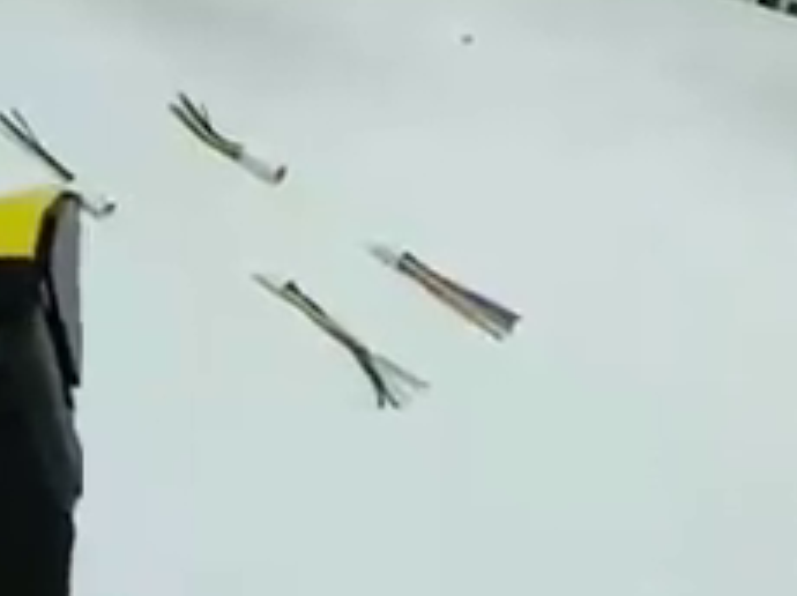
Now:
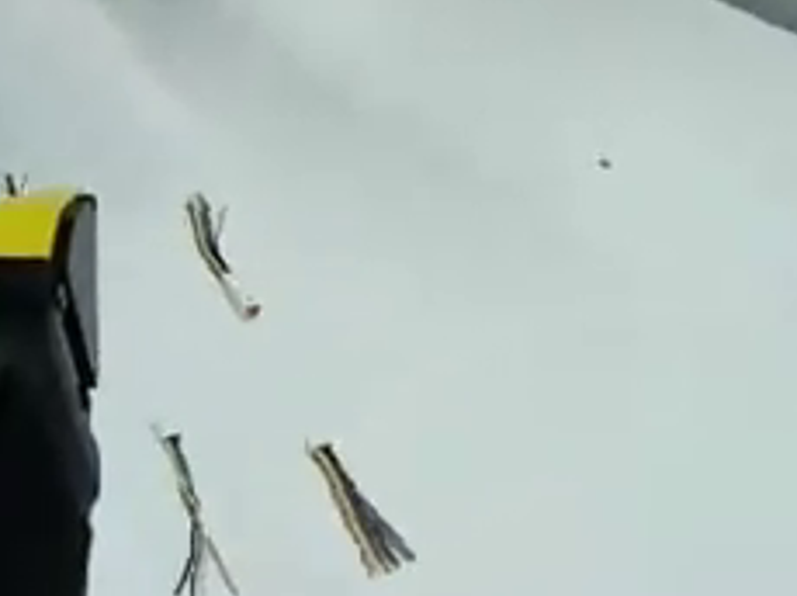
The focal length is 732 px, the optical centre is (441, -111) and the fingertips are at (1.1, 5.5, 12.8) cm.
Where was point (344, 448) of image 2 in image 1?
[419, 251]
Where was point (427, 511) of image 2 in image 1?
[505, 281]
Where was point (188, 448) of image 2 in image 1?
[306, 291]
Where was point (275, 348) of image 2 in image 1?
[319, 196]
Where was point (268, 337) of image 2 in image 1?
[306, 190]
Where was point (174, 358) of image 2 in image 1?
[238, 224]
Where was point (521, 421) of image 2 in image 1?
[525, 208]
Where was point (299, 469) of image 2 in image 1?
[392, 277]
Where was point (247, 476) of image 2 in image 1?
[360, 294]
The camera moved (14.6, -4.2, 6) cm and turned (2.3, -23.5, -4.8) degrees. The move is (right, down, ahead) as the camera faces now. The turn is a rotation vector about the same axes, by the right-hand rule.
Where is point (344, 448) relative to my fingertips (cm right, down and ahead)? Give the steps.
Same point in image 1: (419, 251)
Lens distortion: significant, but it mostly cancels in the depth
With the camera's turn undone = (419, 251) rotated by (-2.3, 23.5, 4.8) degrees = (700, 325)
Parallax in x = 700 - 344 = 356 px
Pixels from centre = 700 - 441 = 259 px
Depth = (focal length × move right - pixels from centre × move ahead) / parallax = (732 × 14.6 - 259 × 6) / 356 = (10687.2 - 1554) / 356 = 9133.2 / 356 = 25.7 cm
Right of the camera ≈ -4.4 cm
Down from the camera ≈ 25.3 cm
Offset = (right, down, depth) - fingertips = (-4.4, 25.3, 25.7) - (1.1, 5.5, 12.8) = (-5.5, 19.8, 12.9) cm
Would closing now pinch that exact spot? no
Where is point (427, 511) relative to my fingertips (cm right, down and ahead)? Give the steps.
Same point in image 1: (505, 281)
Lens distortion: significant, but it mostly cancels in the depth
With the camera's turn undone = (505, 281) rotated by (-2.3, 23.5, 4.8) degrees = (802, 390)
Parallax in x = 802 - 427 = 375 px
Pixels from centre = 802 - 441 = 361 px
Depth = (focal length × move right - pixels from centre × move ahead) / parallax = (732 × 14.6 - 361 × 6) / 375 = (10687.2 - 2166) / 375 = 8521.2 / 375 = 22.7 cm
Right of the camera ≈ -0.6 cm
Down from the camera ≈ 26.5 cm
Offset = (right, down, depth) - fingertips = (-0.6, 26.5, 22.7) - (1.1, 5.5, 12.8) = (-1.7, 21.0, 9.9) cm
Would closing now pinch that exact spot? no
